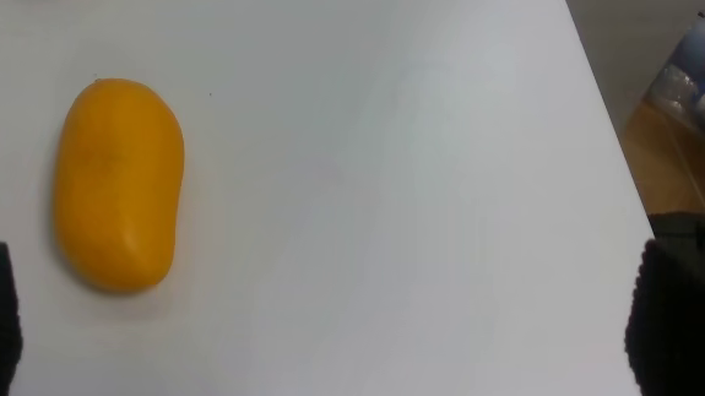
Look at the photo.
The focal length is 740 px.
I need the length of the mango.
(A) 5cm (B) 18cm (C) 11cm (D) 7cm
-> C
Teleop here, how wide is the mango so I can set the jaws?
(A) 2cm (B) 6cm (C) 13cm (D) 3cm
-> B
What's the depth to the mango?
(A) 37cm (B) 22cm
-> A
